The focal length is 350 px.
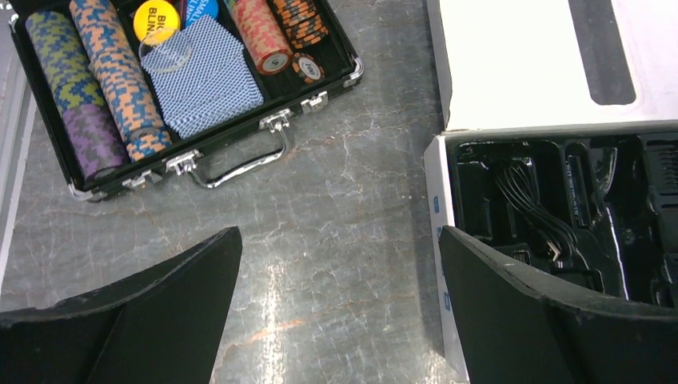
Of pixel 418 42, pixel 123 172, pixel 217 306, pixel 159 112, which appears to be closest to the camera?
pixel 217 306

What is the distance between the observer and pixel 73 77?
322 mm

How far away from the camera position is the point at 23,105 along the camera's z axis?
0.361 metres

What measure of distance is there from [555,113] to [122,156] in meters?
0.401

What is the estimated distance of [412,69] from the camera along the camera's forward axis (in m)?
0.384

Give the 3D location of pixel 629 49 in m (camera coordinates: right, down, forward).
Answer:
(0.276, -0.140, 0.333)

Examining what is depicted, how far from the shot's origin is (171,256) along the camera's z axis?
0.340 metres

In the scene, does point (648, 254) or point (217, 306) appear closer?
point (217, 306)

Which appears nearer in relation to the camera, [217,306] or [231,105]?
[217,306]

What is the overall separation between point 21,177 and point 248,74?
9.97 inches

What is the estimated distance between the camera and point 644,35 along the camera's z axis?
1.104 feet

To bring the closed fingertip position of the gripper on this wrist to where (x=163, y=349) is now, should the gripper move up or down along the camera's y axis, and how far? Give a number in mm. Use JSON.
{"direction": "down", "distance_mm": 20}

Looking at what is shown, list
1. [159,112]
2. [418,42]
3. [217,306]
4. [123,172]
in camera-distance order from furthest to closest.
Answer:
[418,42]
[159,112]
[123,172]
[217,306]

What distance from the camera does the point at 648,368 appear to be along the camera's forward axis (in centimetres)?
5.3

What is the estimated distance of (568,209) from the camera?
310 mm

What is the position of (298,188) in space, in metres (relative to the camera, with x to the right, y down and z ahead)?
(-0.047, -0.005, 0.356)

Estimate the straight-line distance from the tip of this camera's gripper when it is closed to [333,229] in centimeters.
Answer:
20.1

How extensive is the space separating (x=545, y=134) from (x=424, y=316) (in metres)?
0.208

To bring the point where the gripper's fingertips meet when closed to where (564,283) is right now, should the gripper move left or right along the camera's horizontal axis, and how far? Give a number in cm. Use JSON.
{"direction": "right", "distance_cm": 5.8}

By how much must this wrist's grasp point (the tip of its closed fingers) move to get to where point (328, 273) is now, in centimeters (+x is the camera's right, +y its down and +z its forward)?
(-1.4, 6.0, 19.3)

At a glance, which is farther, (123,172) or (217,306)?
(123,172)

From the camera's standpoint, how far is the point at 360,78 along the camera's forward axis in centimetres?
34.7

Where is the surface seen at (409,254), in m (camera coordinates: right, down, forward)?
(0.065, 0.061, 0.348)

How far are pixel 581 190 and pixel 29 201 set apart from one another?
0.534 m

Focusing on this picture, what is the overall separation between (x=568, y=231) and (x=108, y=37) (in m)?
0.463

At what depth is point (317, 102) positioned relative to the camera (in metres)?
0.333

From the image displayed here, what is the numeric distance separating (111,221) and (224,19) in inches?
9.42
